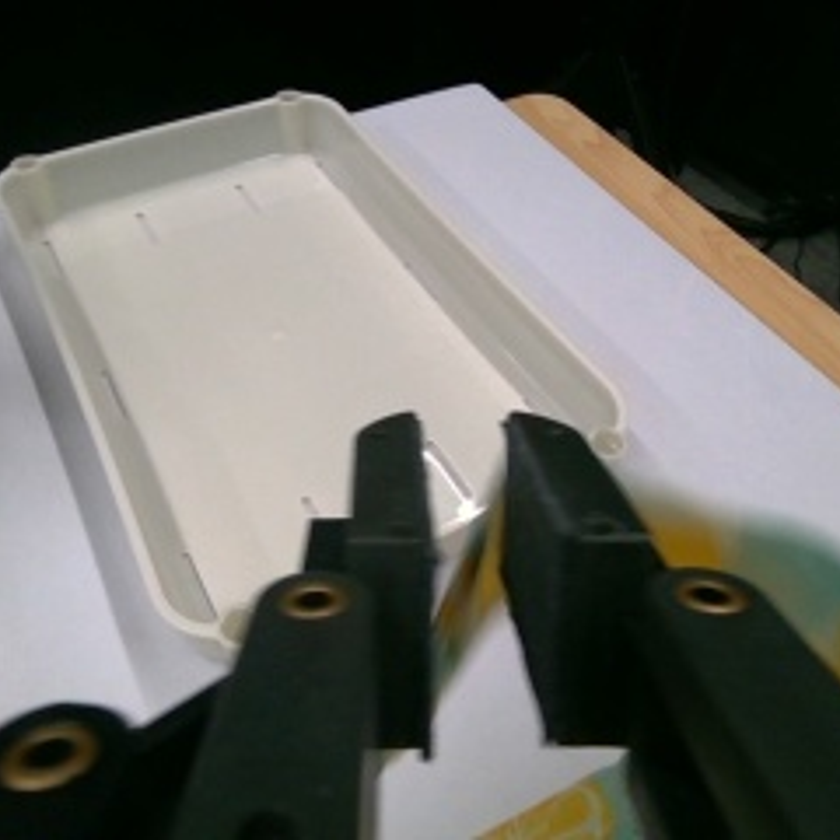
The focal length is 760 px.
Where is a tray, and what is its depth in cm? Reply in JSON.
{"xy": [253, 299], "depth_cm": 41.4}
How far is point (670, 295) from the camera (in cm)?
42.7
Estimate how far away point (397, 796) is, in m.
0.261
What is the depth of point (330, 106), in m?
0.471
